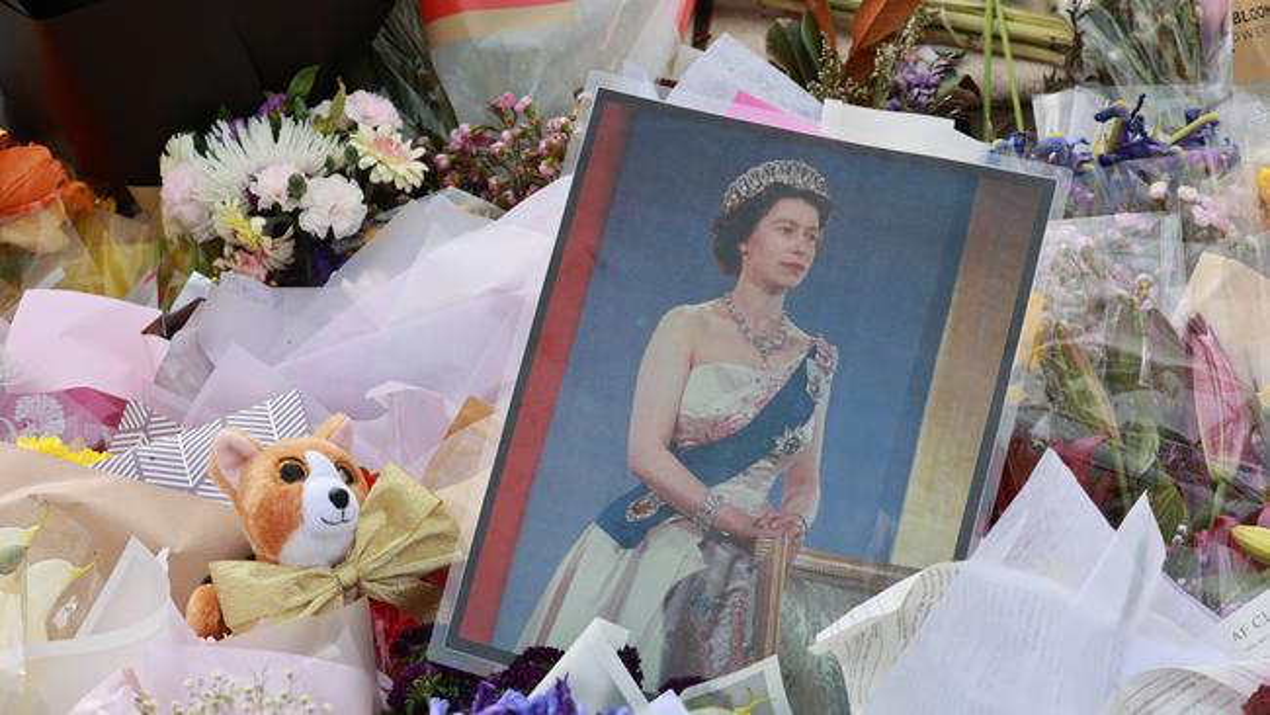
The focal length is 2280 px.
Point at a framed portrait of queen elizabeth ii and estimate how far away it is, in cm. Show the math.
Pixel: (745, 391)
Opposite edges: (510, 655), (944, 163)
Apparent span = √((944 − 510)² + (655 − 163)²) = 656 px
Real span ≈ 41.8 cm
Distance from the camera = focal length × real span / apparent span = 2280 × 41.8 / 656 = 145.3 cm
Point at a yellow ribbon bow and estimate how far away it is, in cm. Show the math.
Pixel: (368, 565)
Opposite edges: (221, 612), (454, 522)
Apparent span = √((454 − 221)² + (612 − 522)²) = 250 px
Real span ≈ 16.0 cm
Distance from the camera = focal length × real span / apparent span = 2280 × 16.0 / 250 = 145.9 cm
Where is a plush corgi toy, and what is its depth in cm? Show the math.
Pixel: (286, 503)
Opposite edges: (192, 628), (346, 419)
Apparent span = √((346 − 192)² + (628 − 419)²) = 260 px
Real span ≈ 16.6 cm
Distance from the camera = focal length × real span / apparent span = 2280 × 16.6 / 260 = 145.6 cm
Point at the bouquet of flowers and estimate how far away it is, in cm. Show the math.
Pixel: (290, 182)
Opposite edges: (165, 219), (423, 145)
Apparent span = √((423 − 165)² + (219 − 145)²) = 268 px
Real span ≈ 22.4 cm
Distance from the camera = focal length × real span / apparent span = 2280 × 22.4 / 268 = 190.6 cm
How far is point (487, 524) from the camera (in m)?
1.447
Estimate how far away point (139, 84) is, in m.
1.932
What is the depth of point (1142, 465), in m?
1.533
